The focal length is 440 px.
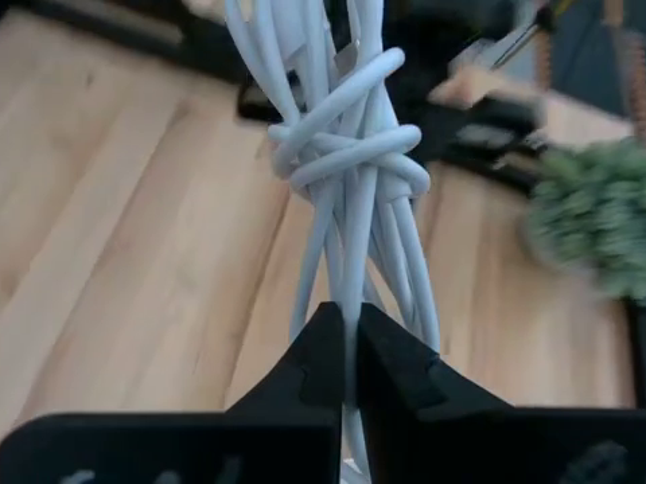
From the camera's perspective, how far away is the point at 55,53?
1.436ft

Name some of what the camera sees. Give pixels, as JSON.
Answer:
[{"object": "white cable", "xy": [343, 148]}]

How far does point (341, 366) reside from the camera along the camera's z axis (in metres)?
0.074

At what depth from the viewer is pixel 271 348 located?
37.0 cm

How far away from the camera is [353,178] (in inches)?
4.23

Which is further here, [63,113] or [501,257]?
[501,257]

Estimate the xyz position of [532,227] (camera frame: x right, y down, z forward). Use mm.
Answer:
(212, -14, 449)

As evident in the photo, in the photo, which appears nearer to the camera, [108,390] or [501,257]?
[108,390]

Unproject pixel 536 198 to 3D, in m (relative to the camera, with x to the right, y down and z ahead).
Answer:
(0.214, -0.044, 0.445)

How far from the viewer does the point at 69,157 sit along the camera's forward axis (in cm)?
39.4

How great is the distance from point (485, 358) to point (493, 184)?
208 millimetres

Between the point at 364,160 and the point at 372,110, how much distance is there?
0.013m

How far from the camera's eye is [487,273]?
46.2cm

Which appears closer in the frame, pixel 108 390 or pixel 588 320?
pixel 108 390

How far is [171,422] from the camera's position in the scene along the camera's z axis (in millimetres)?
34

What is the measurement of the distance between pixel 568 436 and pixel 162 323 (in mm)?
358

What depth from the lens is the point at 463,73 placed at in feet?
1.915

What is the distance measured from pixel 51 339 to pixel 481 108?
351 mm
